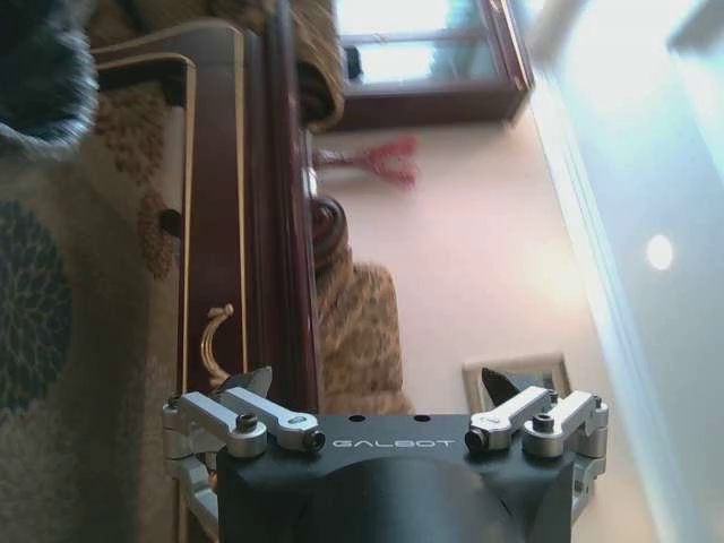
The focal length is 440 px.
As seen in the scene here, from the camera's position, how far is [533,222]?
122.84 inches

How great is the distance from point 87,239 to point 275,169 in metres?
0.55

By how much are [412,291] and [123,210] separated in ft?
6.54

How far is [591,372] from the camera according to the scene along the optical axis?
109.66 inches

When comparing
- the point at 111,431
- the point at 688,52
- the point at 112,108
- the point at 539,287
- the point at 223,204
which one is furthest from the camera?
the point at 539,287

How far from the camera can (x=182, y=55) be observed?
863mm

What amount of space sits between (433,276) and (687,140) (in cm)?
157.9

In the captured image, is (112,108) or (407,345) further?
(407,345)

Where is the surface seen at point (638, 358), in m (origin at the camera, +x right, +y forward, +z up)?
(1.796, 2.802, -0.534)

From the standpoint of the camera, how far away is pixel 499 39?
311.0cm

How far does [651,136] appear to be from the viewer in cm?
259.4

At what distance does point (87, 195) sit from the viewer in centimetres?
103.1

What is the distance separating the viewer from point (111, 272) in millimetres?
1115

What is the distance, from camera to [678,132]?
2.41 m

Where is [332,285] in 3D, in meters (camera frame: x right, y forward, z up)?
(-0.114, 2.032, -0.051)

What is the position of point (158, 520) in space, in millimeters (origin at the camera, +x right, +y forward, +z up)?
(-573, 1270, -715)

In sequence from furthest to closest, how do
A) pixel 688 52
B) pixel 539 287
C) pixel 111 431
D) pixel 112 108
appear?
1. pixel 539 287
2. pixel 688 52
3. pixel 112 108
4. pixel 111 431

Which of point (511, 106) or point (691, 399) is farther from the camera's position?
point (511, 106)

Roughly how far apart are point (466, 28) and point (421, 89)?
0.68 metres

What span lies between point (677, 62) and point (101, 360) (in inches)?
117.52

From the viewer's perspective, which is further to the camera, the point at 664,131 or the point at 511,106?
the point at 511,106

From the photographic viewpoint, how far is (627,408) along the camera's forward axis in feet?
8.92

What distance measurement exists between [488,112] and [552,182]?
69.8 cm
